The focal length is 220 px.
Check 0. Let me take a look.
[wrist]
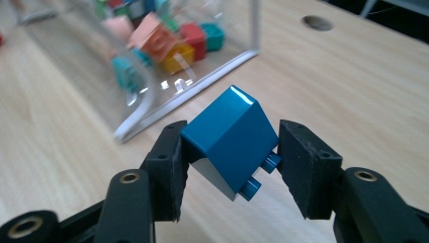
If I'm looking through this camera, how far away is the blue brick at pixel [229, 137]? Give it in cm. 8.3 centimeters
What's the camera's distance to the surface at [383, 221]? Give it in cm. 4.8 centimeters
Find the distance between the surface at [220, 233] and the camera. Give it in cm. 15.3 centimeters
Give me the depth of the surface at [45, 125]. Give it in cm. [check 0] 19.4 centimeters
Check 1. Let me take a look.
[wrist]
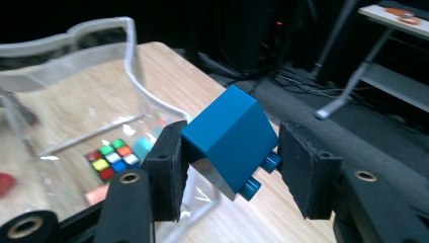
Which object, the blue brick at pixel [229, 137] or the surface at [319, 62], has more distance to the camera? the surface at [319, 62]
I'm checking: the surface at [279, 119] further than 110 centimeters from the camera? yes
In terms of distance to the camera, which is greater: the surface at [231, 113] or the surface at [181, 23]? the surface at [181, 23]
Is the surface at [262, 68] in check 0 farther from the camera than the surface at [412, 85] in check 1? no
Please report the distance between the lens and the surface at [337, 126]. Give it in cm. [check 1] 159.8 centimeters
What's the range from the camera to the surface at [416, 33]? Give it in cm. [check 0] 164.8 centimeters
